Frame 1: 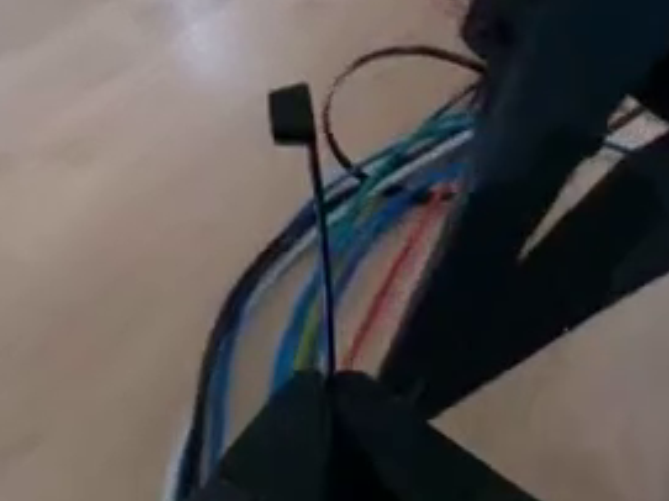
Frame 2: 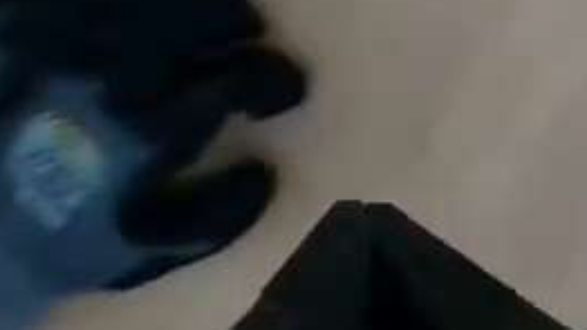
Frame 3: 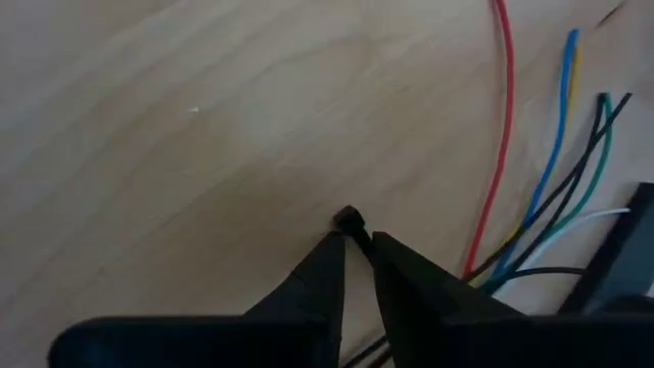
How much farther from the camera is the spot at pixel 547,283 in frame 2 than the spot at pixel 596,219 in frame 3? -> 12.0 cm.
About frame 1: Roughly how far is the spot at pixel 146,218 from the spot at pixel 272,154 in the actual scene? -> 5.6 cm.
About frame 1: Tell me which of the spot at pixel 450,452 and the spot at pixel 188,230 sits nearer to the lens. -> The spot at pixel 450,452.
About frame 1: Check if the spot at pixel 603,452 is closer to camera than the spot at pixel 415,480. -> No.
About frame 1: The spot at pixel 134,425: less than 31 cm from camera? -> Yes.
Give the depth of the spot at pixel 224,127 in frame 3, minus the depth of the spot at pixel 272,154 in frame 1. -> -18.5 cm.
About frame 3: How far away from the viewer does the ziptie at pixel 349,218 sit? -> 11.1 cm.
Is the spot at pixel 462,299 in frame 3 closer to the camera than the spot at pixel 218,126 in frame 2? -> Yes.
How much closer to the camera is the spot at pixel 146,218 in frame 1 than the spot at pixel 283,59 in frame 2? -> 5.9 cm.
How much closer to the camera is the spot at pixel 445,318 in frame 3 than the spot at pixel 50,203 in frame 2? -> 25.6 cm.
